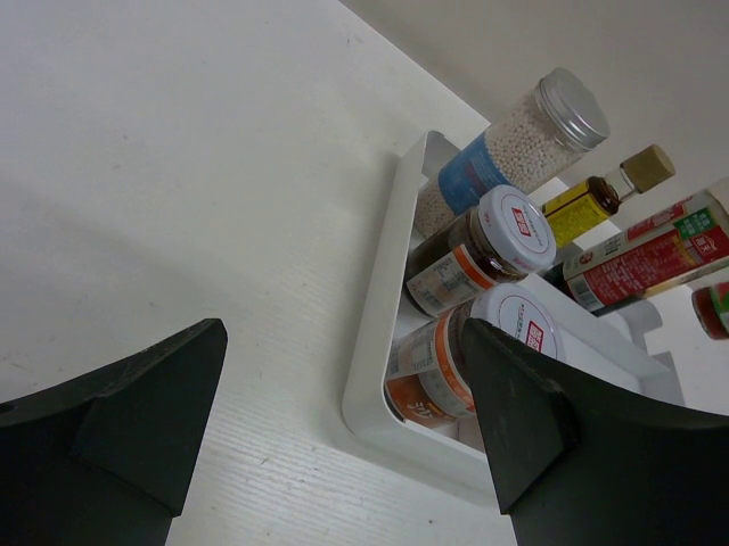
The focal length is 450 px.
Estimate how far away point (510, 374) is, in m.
0.10
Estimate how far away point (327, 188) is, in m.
0.34
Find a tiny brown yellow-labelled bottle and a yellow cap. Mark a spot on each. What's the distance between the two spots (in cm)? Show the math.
Tiny brown yellow-labelled bottle: pixel (588, 204), depth: about 35.7 cm
Yellow cap: pixel (649, 167), depth: about 32.6 cm
Gap across the image: about 3.7 cm
Depth gap = 35.7 - 32.6 = 3.1 cm
Total distance = sqrt(gap across the image^2 + depth gap^2) = sqrt(3.7^2 + 3.1^2) = 4.8 cm
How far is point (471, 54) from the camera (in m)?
0.54
